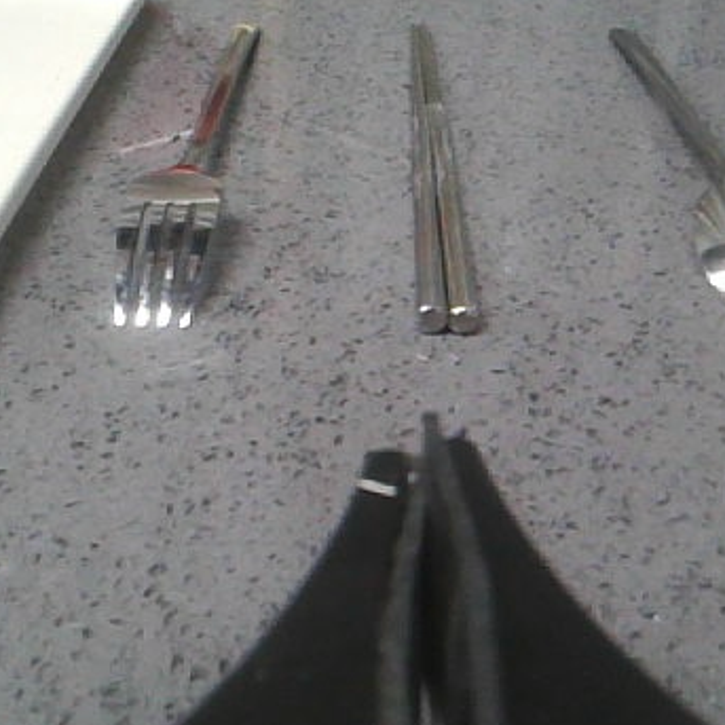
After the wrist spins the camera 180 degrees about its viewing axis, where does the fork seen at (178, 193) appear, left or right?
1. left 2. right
2. right
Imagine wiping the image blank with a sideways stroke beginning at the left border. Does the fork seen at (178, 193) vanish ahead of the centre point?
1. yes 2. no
1. yes
